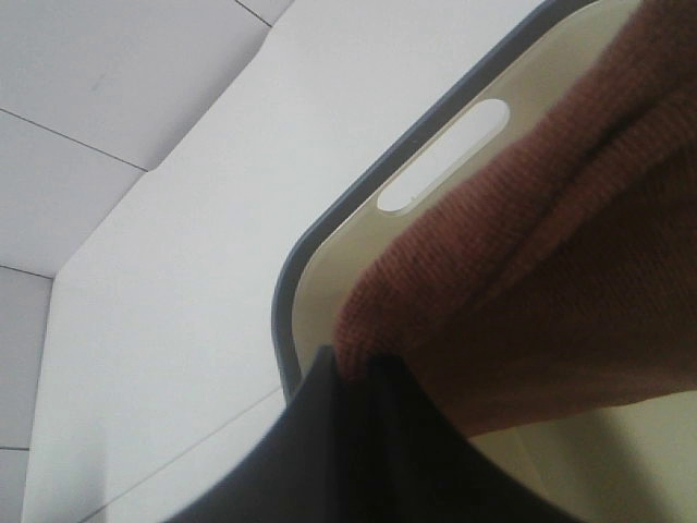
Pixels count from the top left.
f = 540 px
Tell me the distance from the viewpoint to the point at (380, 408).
around 9.1cm

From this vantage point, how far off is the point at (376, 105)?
around 69.7cm

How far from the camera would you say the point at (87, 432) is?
around 92.6cm

